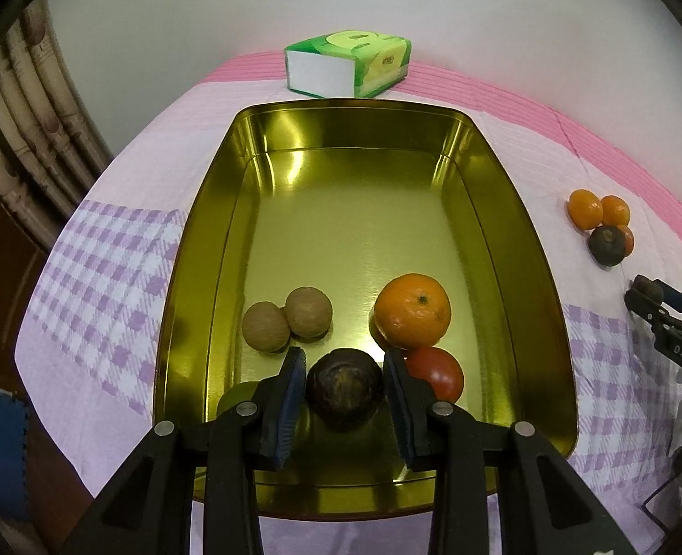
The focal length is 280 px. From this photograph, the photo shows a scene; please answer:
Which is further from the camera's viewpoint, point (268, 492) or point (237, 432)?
point (268, 492)

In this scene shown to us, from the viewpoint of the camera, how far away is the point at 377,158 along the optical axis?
8.22 inches

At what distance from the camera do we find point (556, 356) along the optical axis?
99 millimetres

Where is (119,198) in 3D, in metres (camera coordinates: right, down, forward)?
(-0.211, -0.076, 0.199)

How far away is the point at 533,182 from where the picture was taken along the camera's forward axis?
21.0cm

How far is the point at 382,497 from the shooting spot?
10.3 cm

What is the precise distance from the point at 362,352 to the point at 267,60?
1.534 ft

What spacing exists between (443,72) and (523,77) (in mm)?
139

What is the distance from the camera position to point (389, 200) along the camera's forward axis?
187 millimetres

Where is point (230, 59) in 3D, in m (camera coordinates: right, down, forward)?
(-0.217, -0.427, 0.398)

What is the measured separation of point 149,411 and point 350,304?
0.437 ft

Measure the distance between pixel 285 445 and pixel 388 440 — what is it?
66 millimetres

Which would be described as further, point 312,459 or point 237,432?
point 312,459

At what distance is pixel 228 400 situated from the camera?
10.4 cm

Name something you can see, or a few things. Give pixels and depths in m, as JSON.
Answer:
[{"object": "gold tin", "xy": [521, 229], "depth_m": 0.130}, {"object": "green tissue box", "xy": [347, 66], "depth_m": 0.217}, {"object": "tomato", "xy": [436, 373], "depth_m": 0.110}, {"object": "table", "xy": [119, 256], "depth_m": 0.168}, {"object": "dark fruit", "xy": [345, 393], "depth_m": 0.108}]

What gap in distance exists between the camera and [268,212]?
0.181 m

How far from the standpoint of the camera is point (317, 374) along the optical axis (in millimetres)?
114

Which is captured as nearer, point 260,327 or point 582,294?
point 260,327
